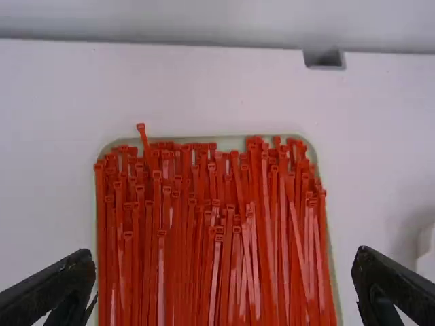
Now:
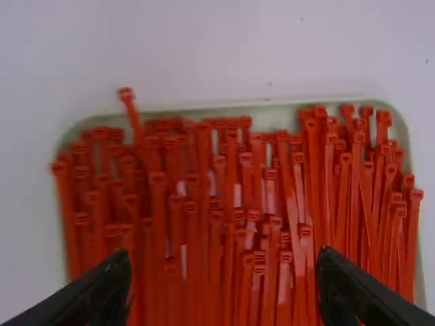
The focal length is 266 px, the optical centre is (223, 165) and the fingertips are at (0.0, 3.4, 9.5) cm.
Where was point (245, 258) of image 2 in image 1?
[210, 230]
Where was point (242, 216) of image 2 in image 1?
[209, 203]
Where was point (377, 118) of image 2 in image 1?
[297, 146]
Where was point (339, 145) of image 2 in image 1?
[271, 161]
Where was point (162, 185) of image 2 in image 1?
[159, 179]
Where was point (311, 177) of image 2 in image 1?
[253, 180]
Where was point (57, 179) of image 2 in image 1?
[97, 174]
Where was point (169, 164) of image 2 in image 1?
[164, 167]
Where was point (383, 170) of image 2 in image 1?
[301, 177]
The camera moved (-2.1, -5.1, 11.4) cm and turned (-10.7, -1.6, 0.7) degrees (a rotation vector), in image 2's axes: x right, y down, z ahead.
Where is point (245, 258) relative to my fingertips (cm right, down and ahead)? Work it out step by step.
In image 1: (210, 230)
Lens distortion: small
Without the rotation = (210, 230) rotated by (10.7, 1.6, -0.7) degrees = (218, 179)
Disparity in y = 179 − 258 = -79 px
Pixels from centre = 179 − 165 = 14 px
Depth = (focal length × move down − pixels from centre × move ahead) / disparity = (266 × (-5.1) − 14 × 11.4) / (-79) = (-1356.6 − 159.6) / (-79) = -1516.2 / (-79) = 19.2 cm
Right of the camera = (x − centre x) × depth / focal length = (245 − 223) × 19.2 / 266 = 1.6 cm
Down from the camera = (y − centre y) × depth / focal length = (258 − 165) × 19.2 / 266 = 6.7 cm
From the fingertips = (right, down, depth) − fingertips = (1.6, 6.7, 19.2) − (0.0, 3.4, 9.5) = (1.6, 3.3, 9.7) cm
Would closing now pinch that exact spot? no
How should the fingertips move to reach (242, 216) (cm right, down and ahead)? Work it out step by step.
In image 1: (209, 203)
Lens distortion: small
Without the rotation = (209, 203) rotated by (10.7, 1.6, -0.7) degrees = (217, 153)
Disparity in y = 153 − 216 = -63 px
Pixels from centre = 153 − 165 = -12 px
Depth = (focal length × move down − pixels from centre × move ahead) / disparity = (266 × (-5.1) − (-12) × 11.4) / (-63) = (-1356.6 − (-136.8)) / (-63) = -1219.8 / (-63) = 19.4 cm
Right of the camera = (x − centre x) × depth / focal length = (242 − 223) × 19.4 / 266 = 1.4 cm
Down from the camera = (y − centre y) × depth / focal length = (216 − 165) × 19.4 / 266 = 3.7 cm
From the fingertips = (right, down, depth) − fingertips = (1.4, 3.7, 19.4) − (0.0, 3.4, 9.5) = (1.4, 0.3, 9.9) cm
Would closing now pinch that exact spot? no
